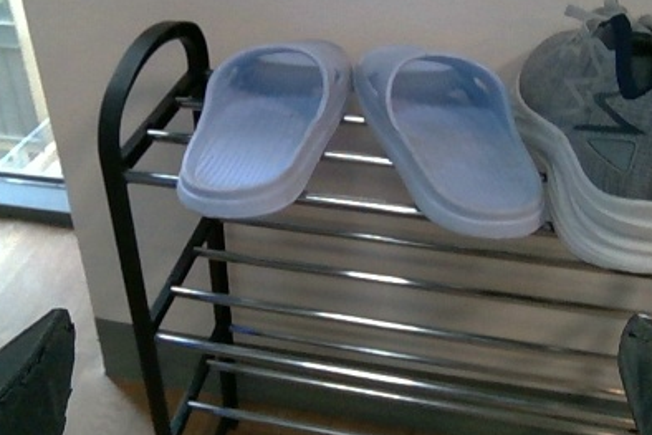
Moving forward 200 mm along where it's aimed, does the hand stay short of the shoe rack located at (167,28)? Answer yes or no. Answer: yes
To get my fingers lined up with the shoe rack located at (167,28), which way and how far do I move sideways? Measure in mm. Positive means left. Answer: +97
